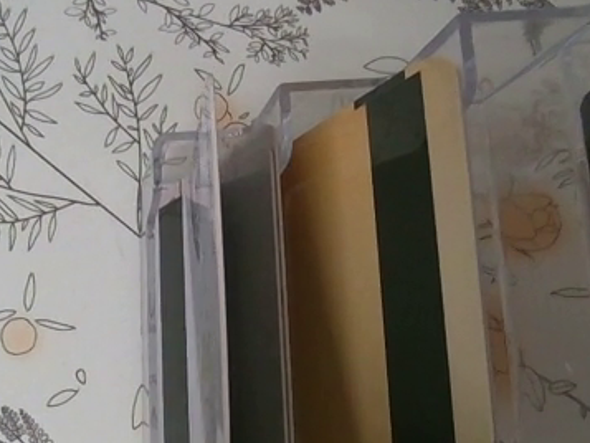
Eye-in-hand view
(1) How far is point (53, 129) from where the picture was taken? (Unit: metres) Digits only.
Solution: 0.166
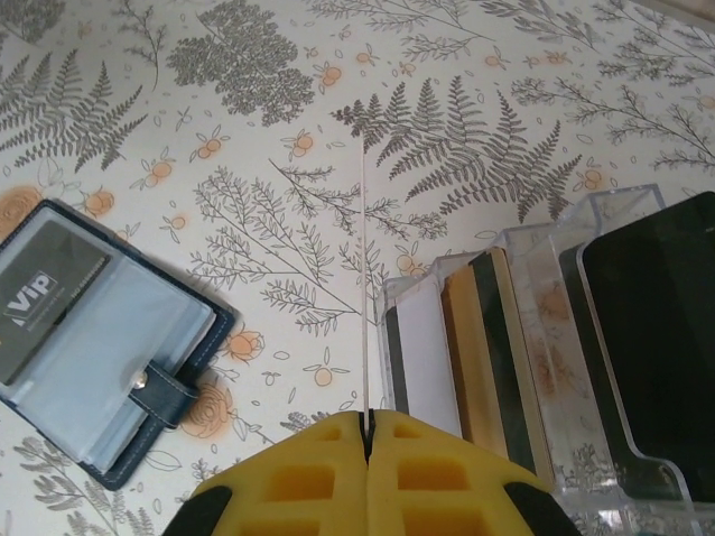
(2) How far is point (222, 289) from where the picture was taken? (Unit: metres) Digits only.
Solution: 0.252
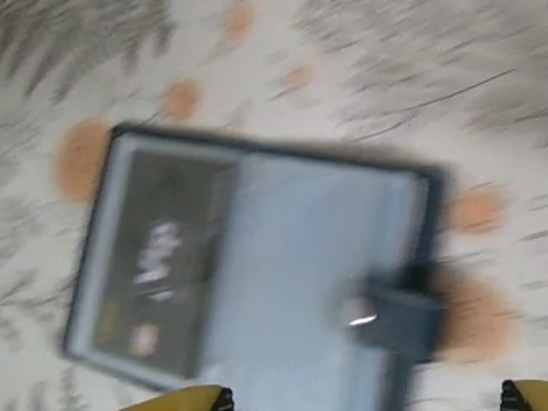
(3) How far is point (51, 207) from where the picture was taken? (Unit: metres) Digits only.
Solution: 0.317
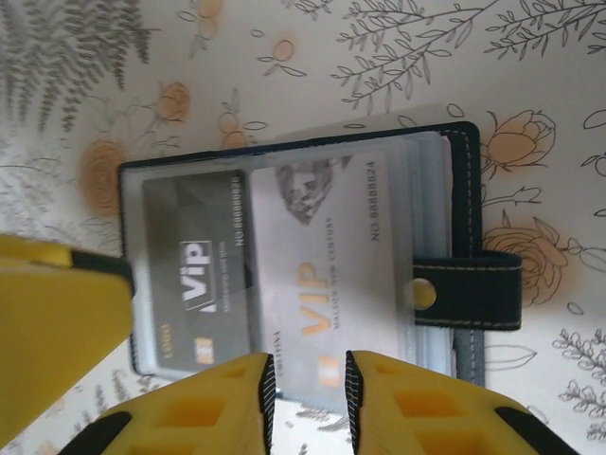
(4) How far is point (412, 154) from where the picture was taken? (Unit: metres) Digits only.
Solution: 0.116
